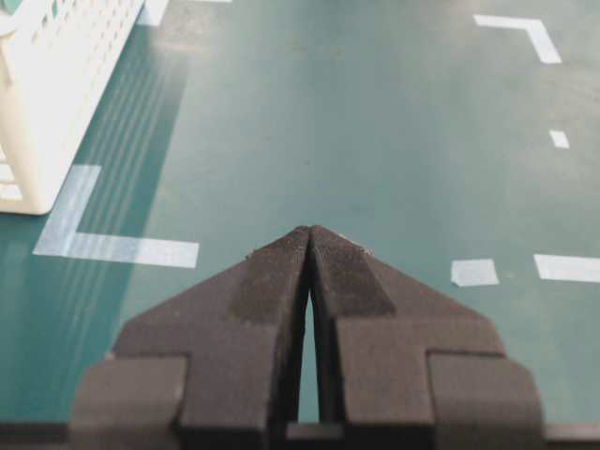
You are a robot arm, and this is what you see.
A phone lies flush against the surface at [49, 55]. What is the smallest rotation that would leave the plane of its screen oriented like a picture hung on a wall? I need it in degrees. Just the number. 4
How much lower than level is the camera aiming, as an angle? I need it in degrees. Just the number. 48
